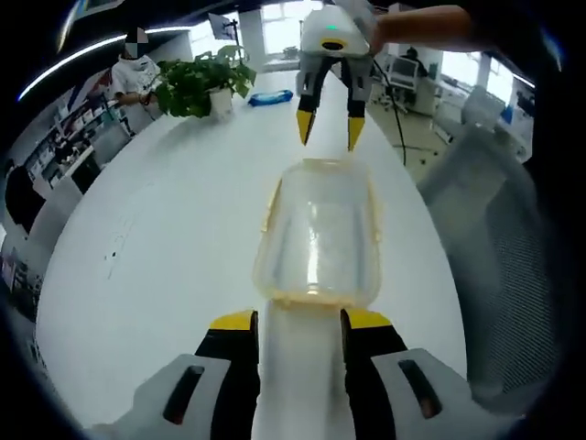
Which one is less deep in the scene, the spot at x=266, y=257 or the spot at x=312, y=298? The spot at x=312, y=298
Could you work out the distance between the spot at x=415, y=227 and the spot at x=288, y=369, in inches? No need to be exact. About 10 inches
At what distance from the camera does the spot at x=199, y=252 appear, in inches? No need to be exact. About 10 inches
Estimate the distance between the camera and the spot at x=457, y=160. (in inches) No need to be exact. About 10 inches
Quick one: depth of the spot at x=415, y=227, in inches? No need to be exact. About 10 inches
What's the extra depth of the spot at x=145, y=211 beyond the spot at x=288, y=369, in inches? No need to be exact. About 7 inches
Judging from the image, how far is the spot at x=457, y=160 from the spot at x=312, y=298, in inches? No need to be exact. About 13 inches
